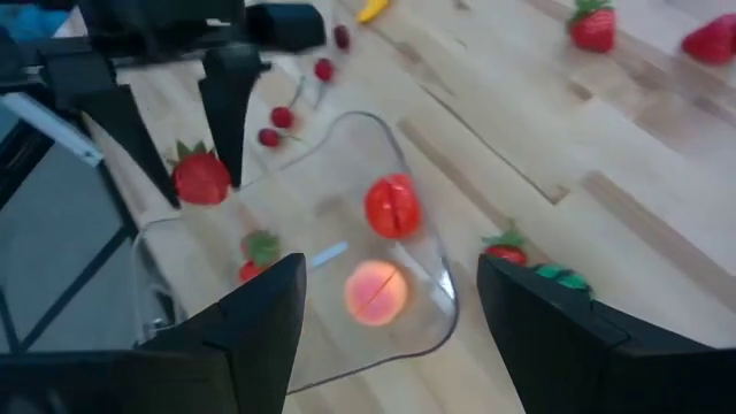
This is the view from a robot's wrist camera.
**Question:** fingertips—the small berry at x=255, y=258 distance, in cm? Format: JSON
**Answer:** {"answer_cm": 30.1}

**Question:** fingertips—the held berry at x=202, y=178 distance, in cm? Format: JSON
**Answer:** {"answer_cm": 14.7}

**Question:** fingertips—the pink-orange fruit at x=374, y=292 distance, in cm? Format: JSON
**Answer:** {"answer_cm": 20.1}

